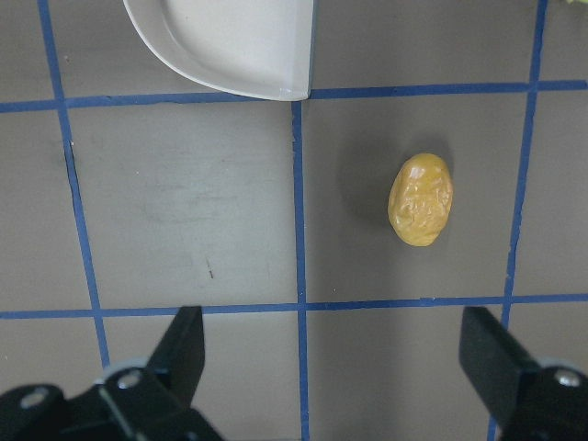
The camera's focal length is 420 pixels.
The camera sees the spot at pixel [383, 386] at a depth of 50 cm.
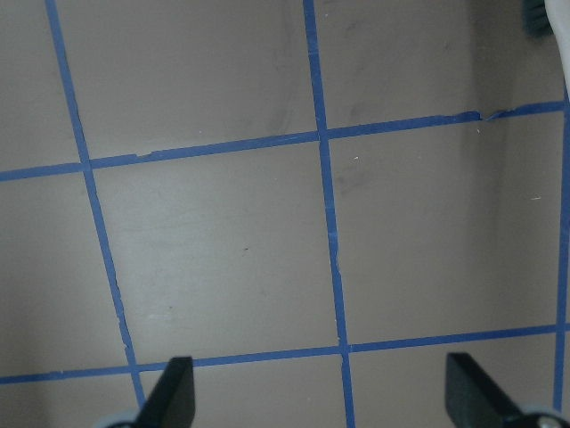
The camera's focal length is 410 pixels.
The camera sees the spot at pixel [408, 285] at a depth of 45 cm.
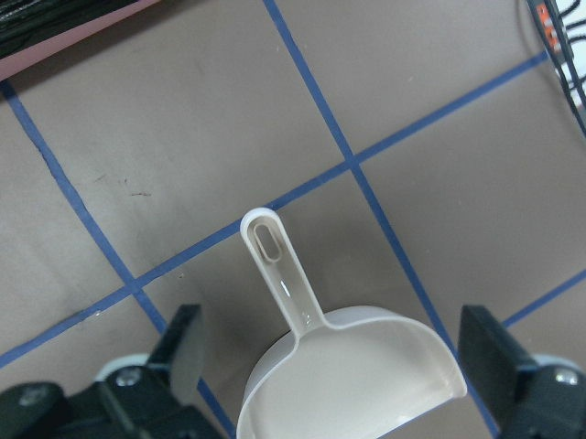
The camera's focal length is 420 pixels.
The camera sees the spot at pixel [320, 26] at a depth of 40 cm.
